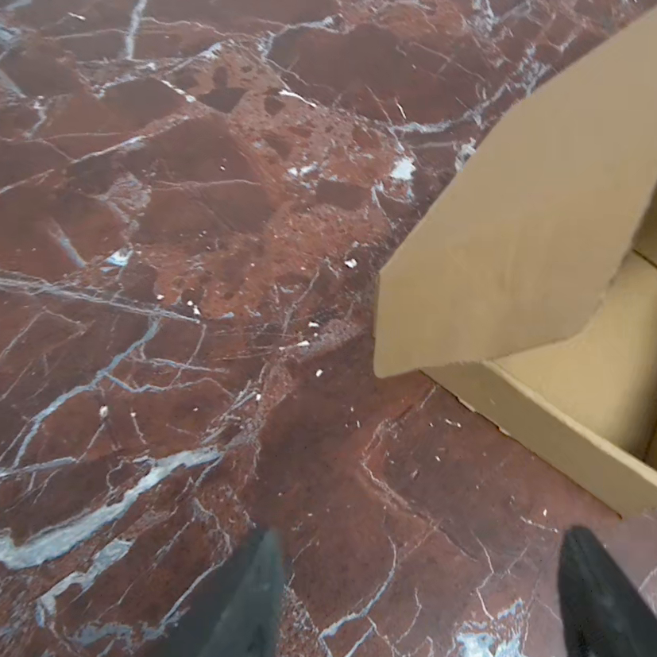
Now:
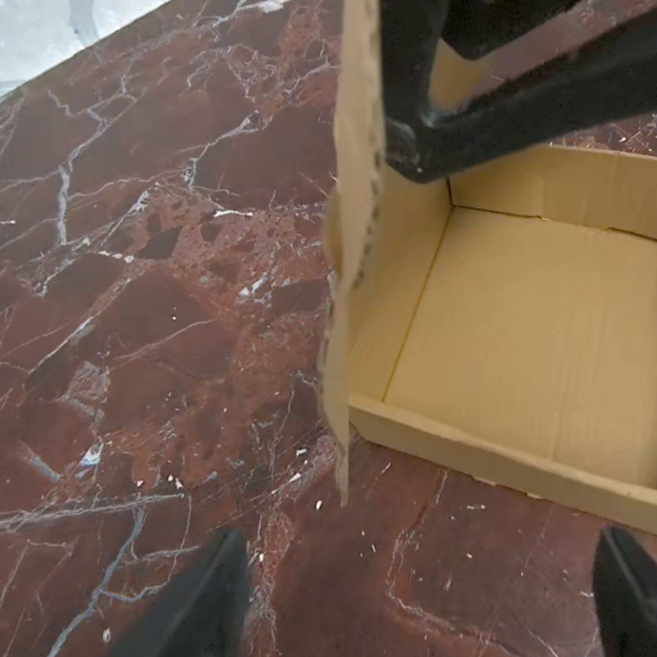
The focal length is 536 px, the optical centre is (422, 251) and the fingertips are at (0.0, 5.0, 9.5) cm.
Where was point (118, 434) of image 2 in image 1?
[148, 248]
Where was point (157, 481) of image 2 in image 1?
[177, 301]
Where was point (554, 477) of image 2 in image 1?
[538, 415]
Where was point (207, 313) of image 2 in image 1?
[254, 176]
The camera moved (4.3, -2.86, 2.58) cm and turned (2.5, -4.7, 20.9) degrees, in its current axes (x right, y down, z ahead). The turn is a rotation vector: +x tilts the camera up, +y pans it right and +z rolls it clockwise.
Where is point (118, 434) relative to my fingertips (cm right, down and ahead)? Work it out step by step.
Same point in image 1: (148, 248)
Lens distortion: small
Without the rotation = (148, 248) rotated by (-2.5, 4.7, -20.9) degrees = (220, 358)
Parallax in x = 220 - 118 = 102 px
Pixels from centre = 220 - 422 = -202 px
Depth = (focal length * move right - pixels from centre * move ahead) / parallax = (536 * 4.3 - (-202) * 2.58) / 102 = (2304.8 - (-521.16)) / 102 = 2825.96 / 102 = 27.7 cm
Right of the camera ~ -15.7 cm
Down from the camera ~ 8.8 cm
Offset = (right, down, depth) - fingertips = (-15.7, 8.8, 27.7) - (0.0, 5.0, 9.5) = (-15.7, 3.8, 18.2) cm
Between the fingers? no
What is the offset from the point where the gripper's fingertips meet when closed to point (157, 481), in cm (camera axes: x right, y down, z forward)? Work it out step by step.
Same point in image 1: (177, 301)
Lens distortion: small
Without the rotation = (177, 301) rotated by (-2.5, 4.7, -20.9) degrees = (263, 397)
Parallax in x = 263 - 157 = 106 px
Pixels from centre = 263 - 422 = -159 px
Depth = (focal length * move right - pixels from centre * move ahead) / parallax = (536 * 4.3 - (-159) * 2.58) / 106 = (2304.8 - (-410.22)) / 106 = 2715.02 / 106 = 25.6 cm
Right of the camera ~ -12.6 cm
Down from the camera ~ 10.3 cm
Offset = (right, down, depth) - fingertips = (-12.6, 10.3, 25.6) - (0.0, 5.0, 9.5) = (-12.6, 5.3, 16.1) cm
Between the fingers? no
